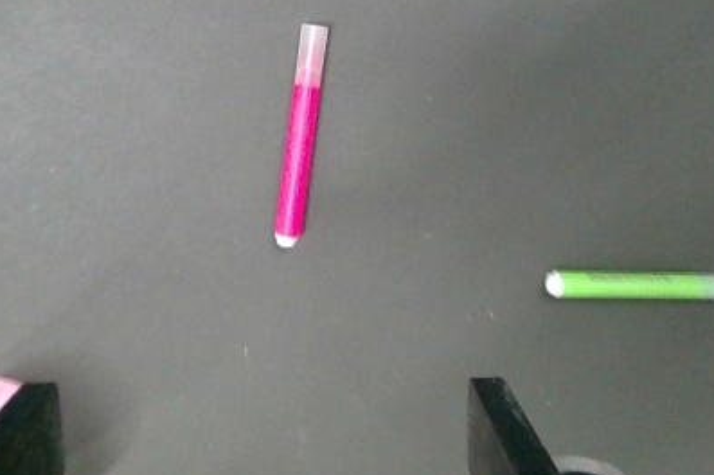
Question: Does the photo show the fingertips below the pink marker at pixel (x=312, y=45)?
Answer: Yes

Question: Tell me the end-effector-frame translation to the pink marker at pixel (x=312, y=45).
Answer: Right: 1.0 centimeters, up: 10.9 centimeters and forward: 25.5 centimeters

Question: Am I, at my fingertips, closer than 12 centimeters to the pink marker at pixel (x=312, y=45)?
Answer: No

